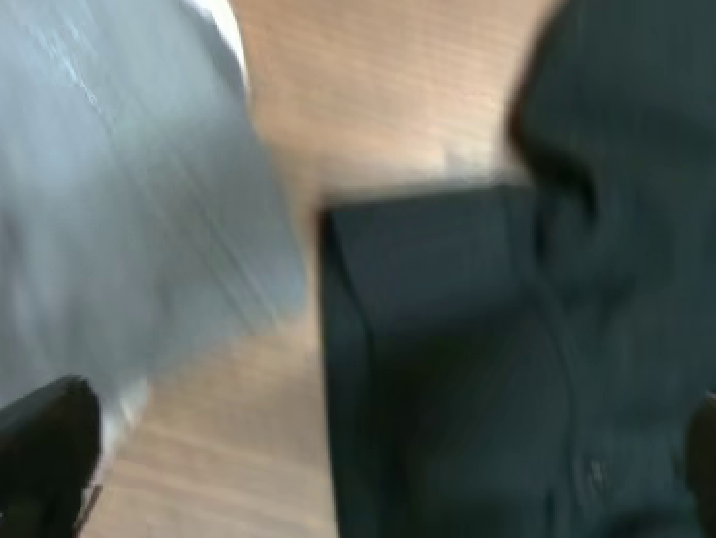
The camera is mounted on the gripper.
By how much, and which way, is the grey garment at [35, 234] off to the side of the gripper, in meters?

left by 0.09 m

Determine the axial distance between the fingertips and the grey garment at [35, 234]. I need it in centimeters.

6 cm

